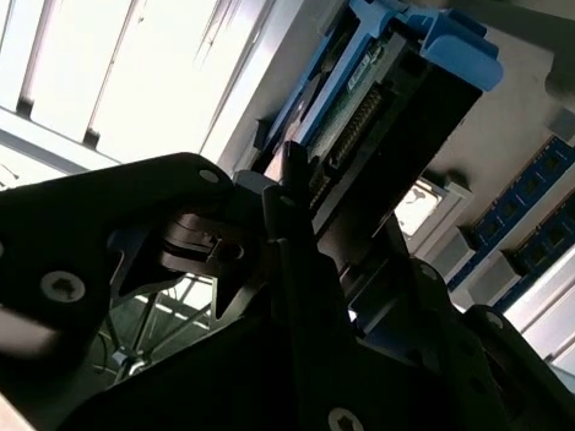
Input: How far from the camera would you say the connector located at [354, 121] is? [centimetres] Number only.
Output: 12.4
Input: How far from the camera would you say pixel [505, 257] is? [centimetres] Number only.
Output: 30.3
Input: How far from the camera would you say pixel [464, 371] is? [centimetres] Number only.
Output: 8.7
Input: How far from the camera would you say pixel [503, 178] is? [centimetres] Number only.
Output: 28.4
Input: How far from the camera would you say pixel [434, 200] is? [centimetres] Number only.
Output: 28.0
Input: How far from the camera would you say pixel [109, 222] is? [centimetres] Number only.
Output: 8.5
